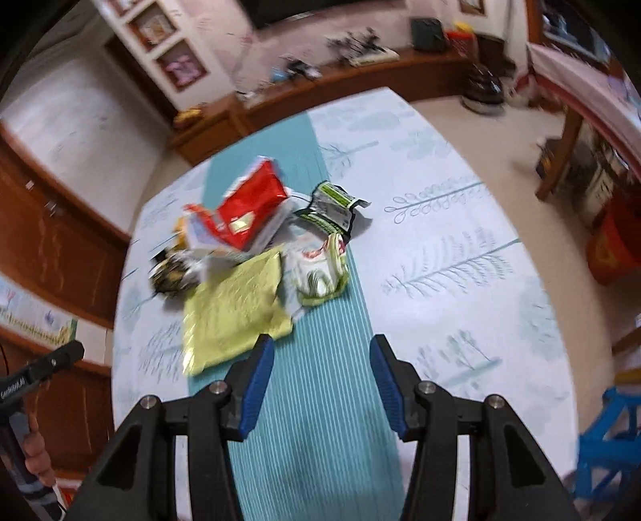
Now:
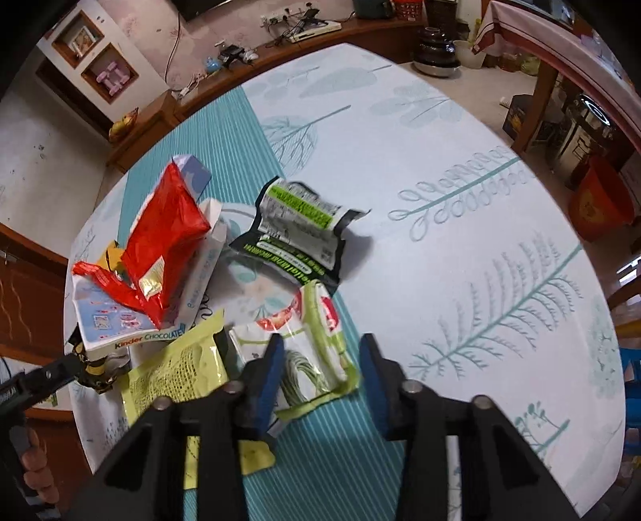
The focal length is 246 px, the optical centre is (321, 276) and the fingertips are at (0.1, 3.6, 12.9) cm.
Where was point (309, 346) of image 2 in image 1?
[327, 267]
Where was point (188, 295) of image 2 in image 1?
[259, 238]
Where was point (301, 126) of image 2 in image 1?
[345, 151]
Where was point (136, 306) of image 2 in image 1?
[224, 238]
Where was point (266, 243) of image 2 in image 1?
[314, 215]
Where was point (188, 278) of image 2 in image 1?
[261, 230]
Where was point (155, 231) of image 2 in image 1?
[247, 197]
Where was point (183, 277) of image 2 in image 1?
[258, 229]
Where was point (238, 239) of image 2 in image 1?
[298, 211]
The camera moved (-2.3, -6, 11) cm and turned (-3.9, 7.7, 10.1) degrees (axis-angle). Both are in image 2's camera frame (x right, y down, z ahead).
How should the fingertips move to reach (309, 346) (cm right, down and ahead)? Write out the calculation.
Same point in image 1: (327, 267)
Lens distortion: small
Corrected for the turn = (327, 267) rotated by (3.9, -7.7, -10.1) degrees = (291, 252)
Disparity in y = 252 - 346 = -94 px
Pixels from centre = 252 - 276 = -24 px
Depth = (focal length * move down - pixels from centre * move ahead) / disparity = (246 * (-6) - (-24) * 11) / (-94) = (-1476 - (-264)) / (-94) = -1212 / (-94) = 12.9 cm
Right of the camera = (x - centre x) * depth / focal length = (309 - 321) * 12.9 / 246 = -0.6 cm
Down from the camera = (y - centre y) * depth / focal length = (346 - 276) * 12.9 / 246 = 3.7 cm
From the fingertips = (right, down, depth) - fingertips = (-0.6, 3.7, 12.9) - (0.1, 3.6, 12.9) = (-0.7, 0.1, 0.0) cm
Would closing now pinch that exact spot? yes
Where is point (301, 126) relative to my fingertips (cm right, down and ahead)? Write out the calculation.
Same point in image 1: (345, 151)
Lens distortion: too large to triangulate
Depth ≈ 19.3 cm
Right of the camera ≈ -1.8 cm
Down from the camera ≈ -13.7 cm
From the fingertips = (right, down, depth) - fingertips = (-1.8, -13.7, 19.3) - (0.1, 3.6, 12.9) = (-1.9, -17.3, 6.4) cm
Would closing now pinch that exact spot? no
